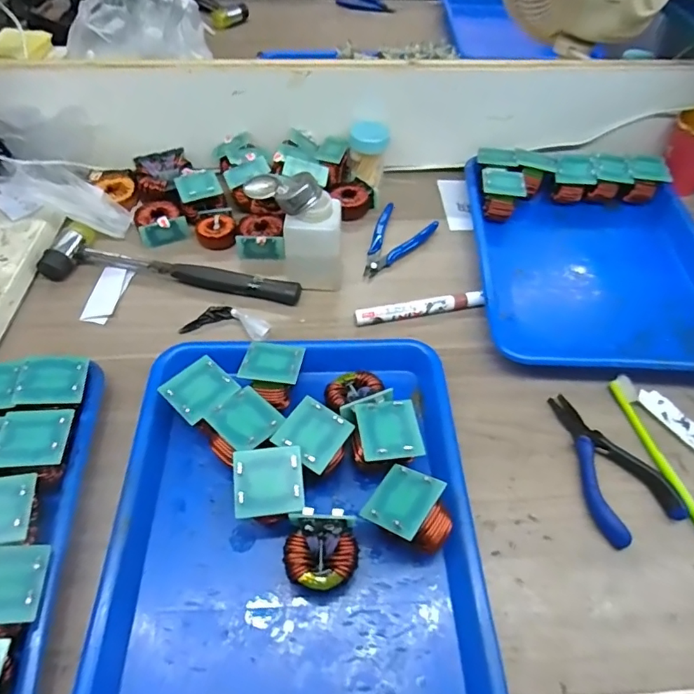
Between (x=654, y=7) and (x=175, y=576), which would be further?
(x=654, y=7)

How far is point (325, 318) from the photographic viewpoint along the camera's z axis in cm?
51.0

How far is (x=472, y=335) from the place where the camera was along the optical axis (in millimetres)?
501

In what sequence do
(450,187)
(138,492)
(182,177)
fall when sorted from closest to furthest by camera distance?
(138,492)
(182,177)
(450,187)

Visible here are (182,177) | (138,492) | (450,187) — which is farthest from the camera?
(450,187)

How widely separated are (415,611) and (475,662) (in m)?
0.048

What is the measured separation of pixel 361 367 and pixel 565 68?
0.462 m

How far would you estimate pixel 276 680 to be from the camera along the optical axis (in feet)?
1.020

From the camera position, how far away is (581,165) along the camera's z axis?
61.1cm

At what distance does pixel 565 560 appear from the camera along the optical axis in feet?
1.192

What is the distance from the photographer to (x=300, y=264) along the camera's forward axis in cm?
50.5

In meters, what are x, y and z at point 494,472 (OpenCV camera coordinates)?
(0.121, 0.103, 0.408)

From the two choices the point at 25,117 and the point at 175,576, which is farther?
the point at 25,117

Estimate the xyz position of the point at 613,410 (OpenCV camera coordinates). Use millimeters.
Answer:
(237, 57, 444)

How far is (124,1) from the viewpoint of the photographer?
61.9 centimetres

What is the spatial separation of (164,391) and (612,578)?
14.03 inches

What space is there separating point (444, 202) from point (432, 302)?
200 mm

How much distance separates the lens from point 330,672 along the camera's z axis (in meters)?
0.314

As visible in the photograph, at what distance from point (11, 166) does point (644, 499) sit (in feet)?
2.227

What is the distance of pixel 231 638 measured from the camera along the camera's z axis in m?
0.327

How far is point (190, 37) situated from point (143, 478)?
2.125ft

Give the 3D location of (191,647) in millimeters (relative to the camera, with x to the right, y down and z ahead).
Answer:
(-100, 193, 321)

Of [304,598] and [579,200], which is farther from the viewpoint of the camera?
[579,200]
